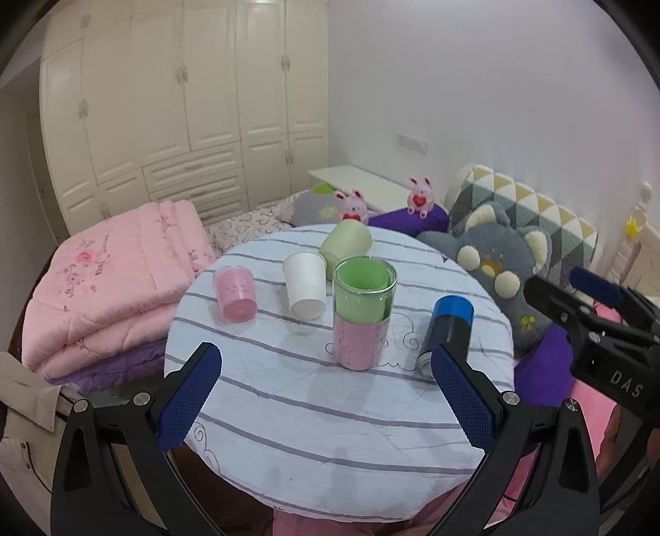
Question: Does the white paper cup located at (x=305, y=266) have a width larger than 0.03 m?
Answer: yes

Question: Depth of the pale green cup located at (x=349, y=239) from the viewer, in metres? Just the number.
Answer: 0.440

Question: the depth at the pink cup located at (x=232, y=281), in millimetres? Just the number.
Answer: 362

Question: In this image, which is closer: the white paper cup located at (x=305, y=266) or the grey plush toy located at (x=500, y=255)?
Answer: white paper cup

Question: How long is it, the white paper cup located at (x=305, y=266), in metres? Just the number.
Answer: 0.105

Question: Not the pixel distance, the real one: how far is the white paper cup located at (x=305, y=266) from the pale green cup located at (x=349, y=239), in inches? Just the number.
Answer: 4.1

